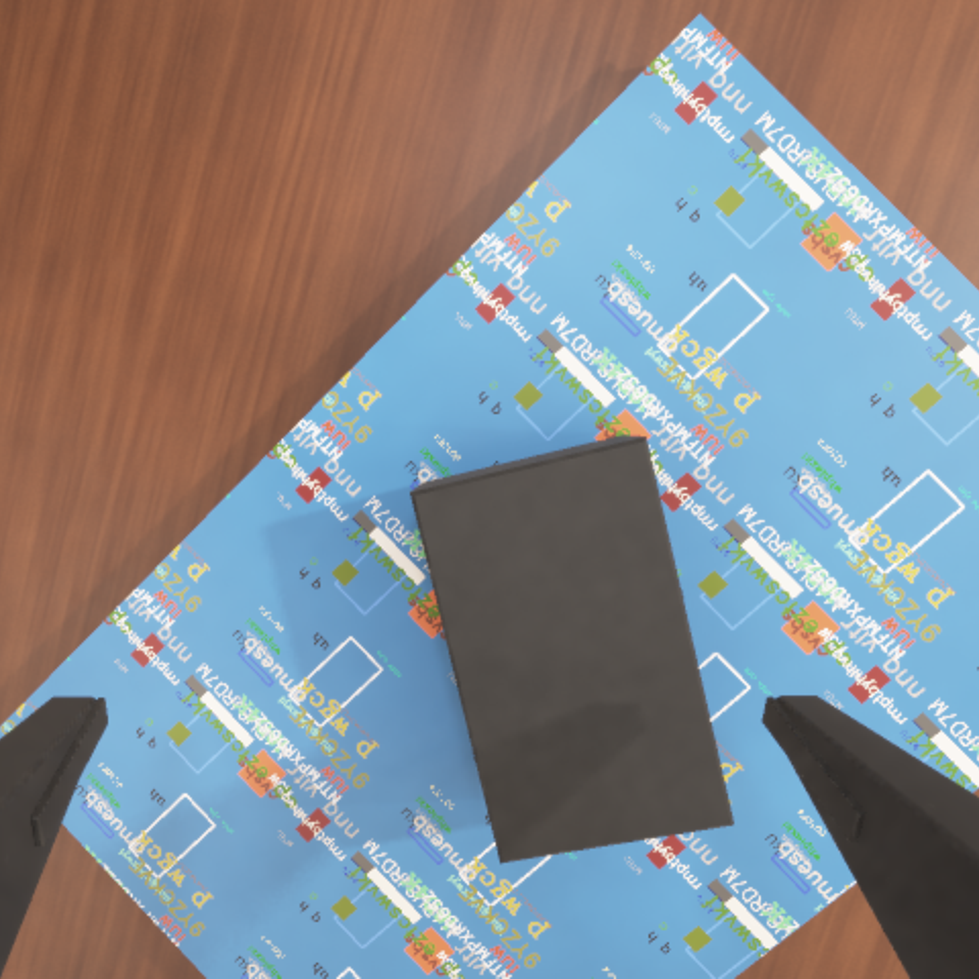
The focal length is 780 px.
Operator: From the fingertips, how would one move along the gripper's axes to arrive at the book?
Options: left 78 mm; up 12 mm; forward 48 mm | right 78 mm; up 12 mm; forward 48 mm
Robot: right 78 mm; up 12 mm; forward 48 mm
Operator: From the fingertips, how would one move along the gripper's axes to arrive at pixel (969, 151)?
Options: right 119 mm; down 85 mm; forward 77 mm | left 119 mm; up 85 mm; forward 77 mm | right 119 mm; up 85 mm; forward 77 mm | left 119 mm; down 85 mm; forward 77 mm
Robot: right 119 mm; up 85 mm; forward 77 mm
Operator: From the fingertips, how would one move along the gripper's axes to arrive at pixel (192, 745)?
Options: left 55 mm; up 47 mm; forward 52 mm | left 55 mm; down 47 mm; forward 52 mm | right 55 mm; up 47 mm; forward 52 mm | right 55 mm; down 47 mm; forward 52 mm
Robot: left 55 mm; down 47 mm; forward 52 mm
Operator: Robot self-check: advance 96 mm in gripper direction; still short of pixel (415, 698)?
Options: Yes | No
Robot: No
